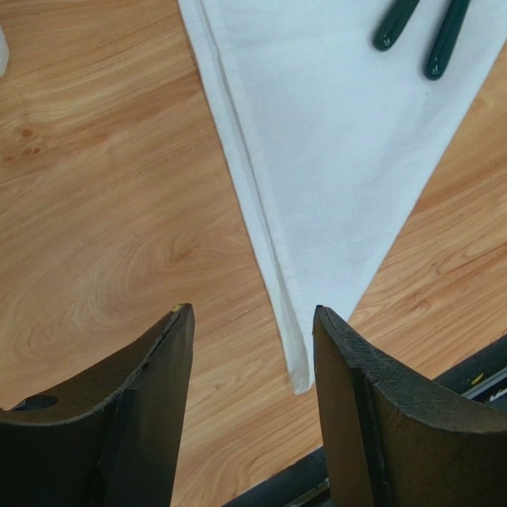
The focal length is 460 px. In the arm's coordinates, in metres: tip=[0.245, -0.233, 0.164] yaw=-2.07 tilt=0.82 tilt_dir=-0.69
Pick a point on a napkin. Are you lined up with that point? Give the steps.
Napkin: at (338, 124)
Where the gripper would land, going straight down: (207, 269)
Error right in the picture ≈ 0.087 m
Error up in the picture ≈ 0.098 m
Picture right, in the arm's axes = (cos(yaw), sin(yaw)) = (cos(-2.07), sin(-2.07)) = (-0.479, -0.878)
Picture up, in the arm's axes = (-sin(yaw), cos(yaw)) = (0.878, -0.479)
Move = error right · picture right + error up · picture up = 0.087 · (-0.479, -0.878) + 0.098 · (0.878, -0.479) = (0.044, -0.123) m
New position = tip + move = (0.245, -0.233) + (0.044, -0.123) = (0.289, -0.356) m
Distance to move = √(0.044² + (-0.123)²) = 0.131 m
Lined up (within 0.02 m)? 0.131 ≥ 0.02, so no
